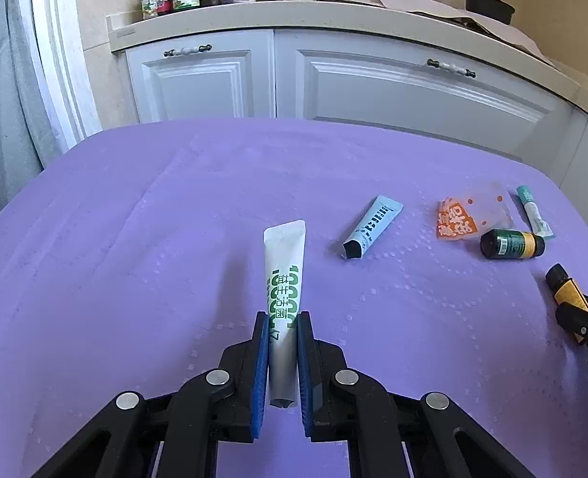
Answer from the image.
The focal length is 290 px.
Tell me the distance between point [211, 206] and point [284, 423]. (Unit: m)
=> 0.176m
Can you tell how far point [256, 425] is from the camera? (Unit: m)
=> 0.064m
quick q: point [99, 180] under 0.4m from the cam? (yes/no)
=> yes
